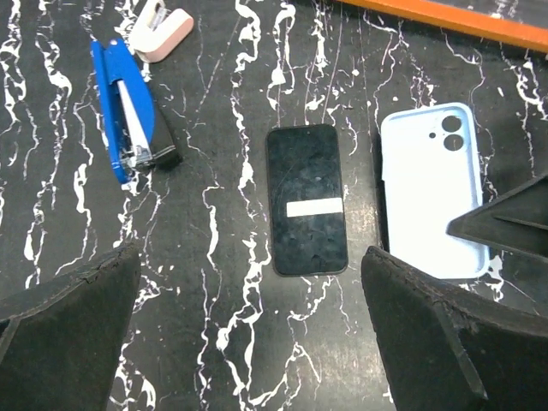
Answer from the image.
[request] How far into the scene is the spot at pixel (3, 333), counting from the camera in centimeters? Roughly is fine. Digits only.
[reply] 7
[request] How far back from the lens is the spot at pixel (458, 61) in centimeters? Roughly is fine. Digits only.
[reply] 38
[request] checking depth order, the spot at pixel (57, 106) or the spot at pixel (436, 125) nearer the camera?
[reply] spot at pixel (436, 125)
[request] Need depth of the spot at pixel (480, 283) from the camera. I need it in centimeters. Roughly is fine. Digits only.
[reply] 35
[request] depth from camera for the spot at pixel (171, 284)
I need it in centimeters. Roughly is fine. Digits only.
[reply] 36
